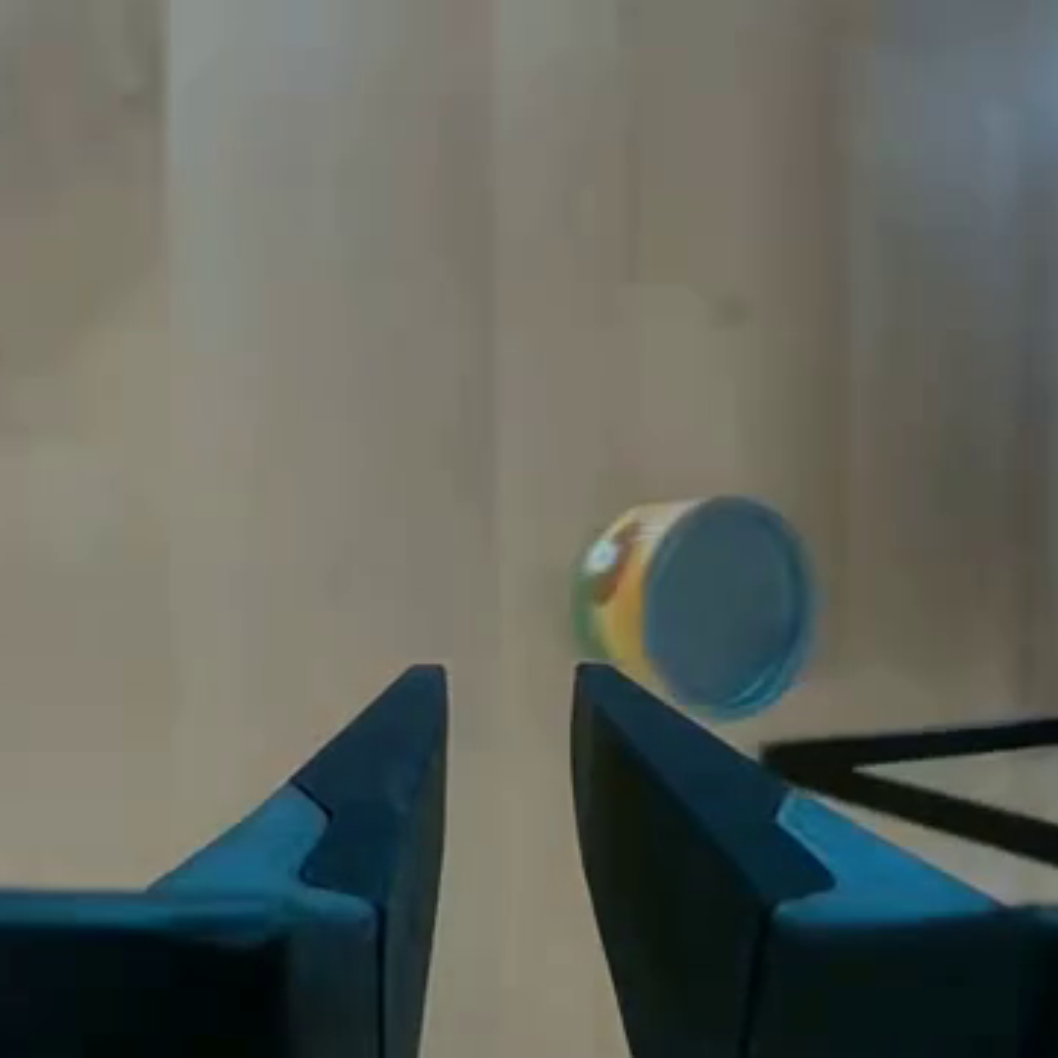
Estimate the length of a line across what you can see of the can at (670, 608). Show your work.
Real size ~ 7.3 cm
Edges: (574, 608), (812, 608)
Apparent size = 812 - 574 = 238 px
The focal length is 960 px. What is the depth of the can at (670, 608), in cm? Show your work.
Depth = focal length * real size / apparent size = 960 * 7.3 / 238 = 29.4 cm
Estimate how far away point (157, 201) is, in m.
0.24
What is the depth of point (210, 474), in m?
0.24
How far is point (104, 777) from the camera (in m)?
0.23
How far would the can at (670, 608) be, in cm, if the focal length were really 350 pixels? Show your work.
Depth = focal length * real size / apparent size = 350 * 7.3 / 238 = 10.7 cm
